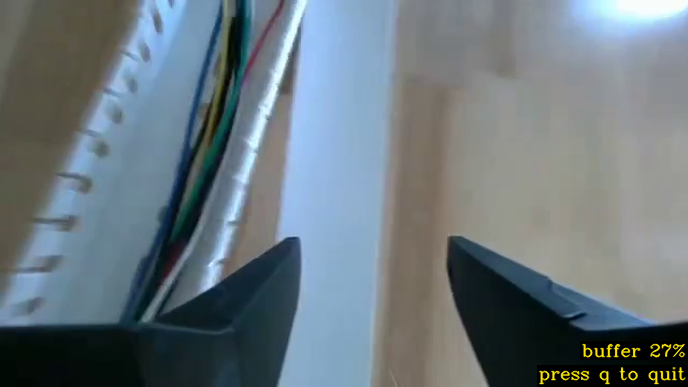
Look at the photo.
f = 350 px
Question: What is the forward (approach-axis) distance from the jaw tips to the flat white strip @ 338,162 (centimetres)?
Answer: 8.3

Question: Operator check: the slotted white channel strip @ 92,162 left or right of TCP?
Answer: left

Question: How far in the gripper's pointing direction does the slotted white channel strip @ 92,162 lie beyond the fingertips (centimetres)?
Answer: 4.3

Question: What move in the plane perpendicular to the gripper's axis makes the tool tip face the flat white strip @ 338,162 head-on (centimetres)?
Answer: 1.3 to the left, 0.7 up

